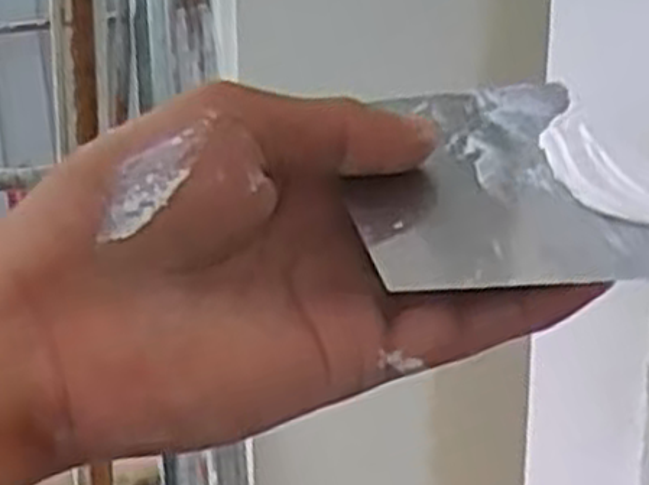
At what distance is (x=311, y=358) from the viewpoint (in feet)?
0.807

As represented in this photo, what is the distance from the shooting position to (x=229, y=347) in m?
0.233

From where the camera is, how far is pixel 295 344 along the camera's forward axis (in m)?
0.243

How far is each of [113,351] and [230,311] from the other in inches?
1.23

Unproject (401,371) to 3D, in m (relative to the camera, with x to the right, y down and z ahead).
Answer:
(0.019, 0.031, 0.262)

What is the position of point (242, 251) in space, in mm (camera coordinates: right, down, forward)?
(-20, 2, 264)

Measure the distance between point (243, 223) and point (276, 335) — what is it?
0.095 feet

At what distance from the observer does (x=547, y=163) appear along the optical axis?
289 millimetres

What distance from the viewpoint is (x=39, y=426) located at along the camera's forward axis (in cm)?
22.2

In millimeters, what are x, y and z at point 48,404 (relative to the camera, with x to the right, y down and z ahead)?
(-56, 33, 221)

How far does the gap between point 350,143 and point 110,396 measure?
0.298ft

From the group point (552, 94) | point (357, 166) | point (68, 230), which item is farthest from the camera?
point (552, 94)

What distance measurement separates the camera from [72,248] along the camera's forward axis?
0.733 ft

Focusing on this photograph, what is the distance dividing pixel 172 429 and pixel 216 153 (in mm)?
61

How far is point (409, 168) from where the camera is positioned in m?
0.282

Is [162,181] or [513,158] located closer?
[162,181]

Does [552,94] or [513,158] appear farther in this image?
[552,94]

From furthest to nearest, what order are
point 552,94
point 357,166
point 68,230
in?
point 552,94 > point 357,166 > point 68,230

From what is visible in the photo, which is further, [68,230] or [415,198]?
[415,198]

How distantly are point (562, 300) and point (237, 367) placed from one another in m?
0.080

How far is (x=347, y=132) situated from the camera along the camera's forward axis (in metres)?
0.270

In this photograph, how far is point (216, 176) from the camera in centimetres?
24.0

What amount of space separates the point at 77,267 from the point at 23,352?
0.020 meters
